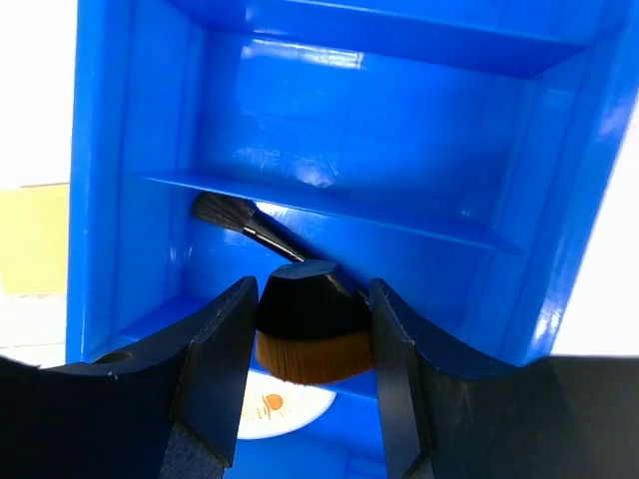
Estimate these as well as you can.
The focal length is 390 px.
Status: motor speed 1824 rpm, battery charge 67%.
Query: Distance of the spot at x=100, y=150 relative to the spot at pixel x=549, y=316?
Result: about 189 millimetres
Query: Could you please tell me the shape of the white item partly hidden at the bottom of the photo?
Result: Rounded, with a curved edge
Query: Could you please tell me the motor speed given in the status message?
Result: The motor speed is 1824 rpm.
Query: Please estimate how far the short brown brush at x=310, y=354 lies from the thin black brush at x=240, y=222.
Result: about 121 millimetres
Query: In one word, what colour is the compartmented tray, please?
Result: Blue
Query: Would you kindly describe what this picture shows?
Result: A black gripper holds a short, wide brush with brown bristles above a divided container, where a thin dark brush lies in one compartment.
